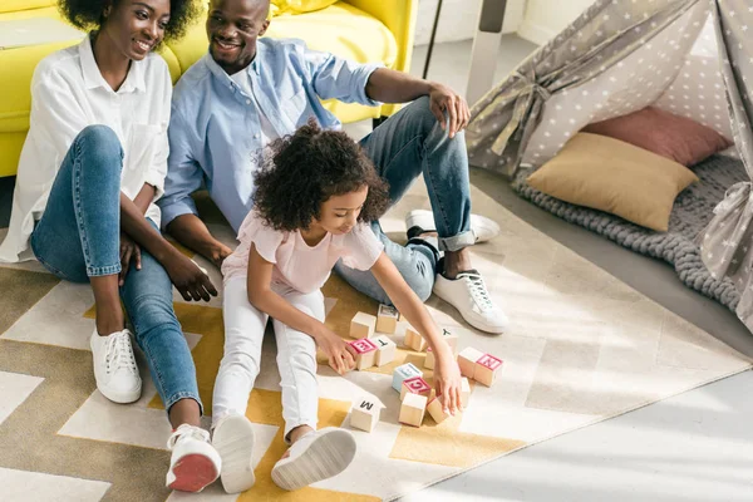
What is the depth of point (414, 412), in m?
1.78
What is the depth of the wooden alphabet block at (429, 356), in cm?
196.5
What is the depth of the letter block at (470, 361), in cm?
194.6
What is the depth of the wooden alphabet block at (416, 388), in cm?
184.0
